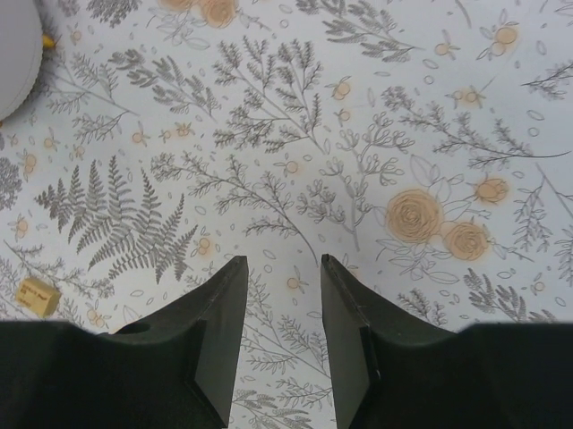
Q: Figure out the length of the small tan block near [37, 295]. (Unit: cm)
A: Roughly 3.6 cm.
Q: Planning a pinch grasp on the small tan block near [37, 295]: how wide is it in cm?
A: Roughly 2.5 cm.
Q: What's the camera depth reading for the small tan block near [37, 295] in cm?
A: Roughly 30.2 cm.
